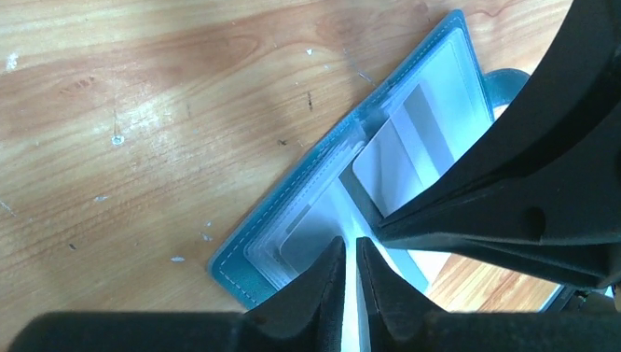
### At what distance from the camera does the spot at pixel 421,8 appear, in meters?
0.175 meters

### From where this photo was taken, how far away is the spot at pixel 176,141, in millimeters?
123 millimeters

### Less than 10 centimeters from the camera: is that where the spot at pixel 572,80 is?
yes

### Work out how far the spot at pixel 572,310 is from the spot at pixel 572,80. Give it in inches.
14.2 inches

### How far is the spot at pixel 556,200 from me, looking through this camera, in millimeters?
82 millimeters

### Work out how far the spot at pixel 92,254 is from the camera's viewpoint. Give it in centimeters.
11.5 centimeters

